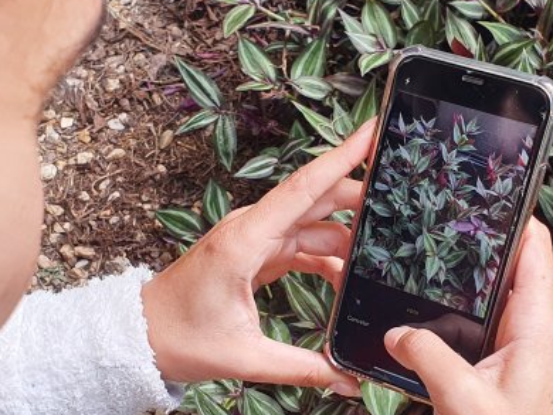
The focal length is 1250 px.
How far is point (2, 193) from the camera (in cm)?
34.1
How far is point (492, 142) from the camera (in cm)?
52.8
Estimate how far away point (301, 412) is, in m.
0.66
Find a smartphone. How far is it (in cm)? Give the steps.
Position in the image: (440, 208)
Opposite edges: (383, 384), (491, 64)
Size in the image = √((491 - 383)² + (384 - 64)²) = 338 px
Physical size ≈ 14.6 cm
Depth = focal length × physical size / size in the image = 1250 × 14.6 / 338 = 54.0 cm
